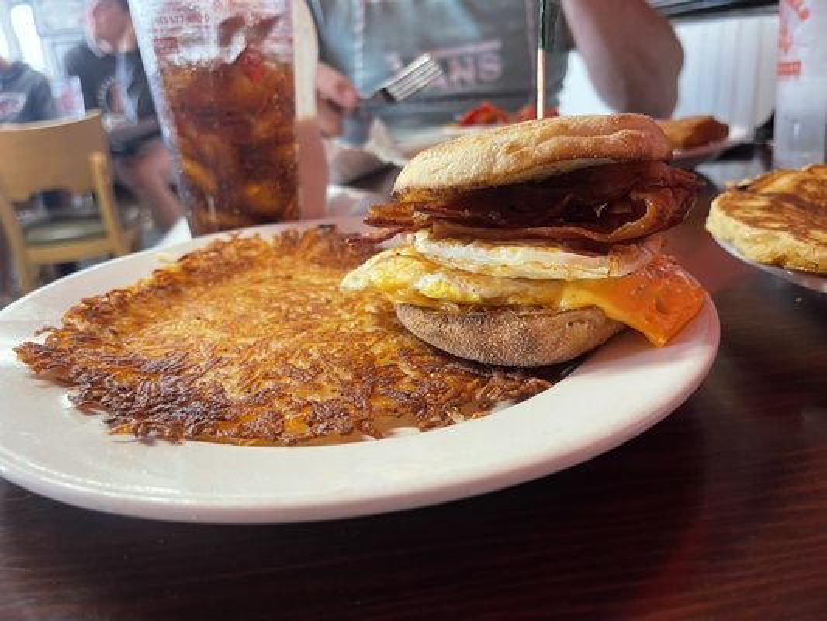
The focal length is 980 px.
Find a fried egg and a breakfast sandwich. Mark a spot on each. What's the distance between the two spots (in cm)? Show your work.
Fried egg: pixel (531, 256), depth ≈ 34.1 cm
Breakfast sandwich: pixel (536, 239), depth ≈ 34.5 cm
Offset across the image ≈ 0.7 cm
Depth offset = 34.5 - 34.1 = 0.4 cm
Distance = √(offset across the image² + depth offset²) = √(0.7² + 0.4²) = 0.8 cm
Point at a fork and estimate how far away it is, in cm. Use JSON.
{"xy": [407, 81], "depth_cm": 89.0}
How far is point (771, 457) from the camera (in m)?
0.301
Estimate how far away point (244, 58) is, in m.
0.560
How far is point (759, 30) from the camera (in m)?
1.073
